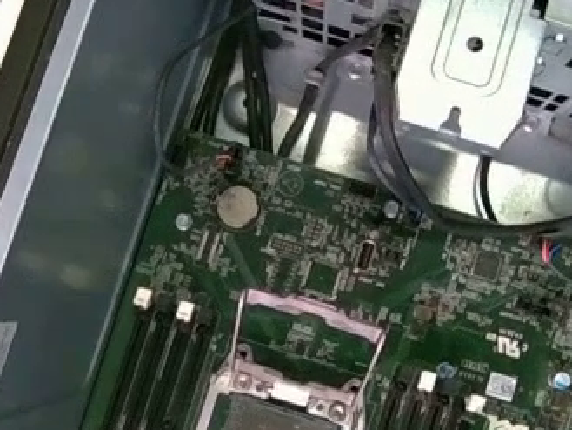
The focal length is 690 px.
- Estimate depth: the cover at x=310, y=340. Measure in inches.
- Roughly 12.8 inches.
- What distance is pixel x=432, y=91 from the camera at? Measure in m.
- Looks like 0.258 metres.
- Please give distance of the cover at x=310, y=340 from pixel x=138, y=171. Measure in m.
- About 0.111 metres.
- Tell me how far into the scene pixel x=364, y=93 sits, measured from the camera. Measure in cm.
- About 35.8 centimetres from the camera.
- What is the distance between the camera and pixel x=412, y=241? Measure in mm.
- Maybe 331 millimetres.
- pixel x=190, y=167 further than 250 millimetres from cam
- yes
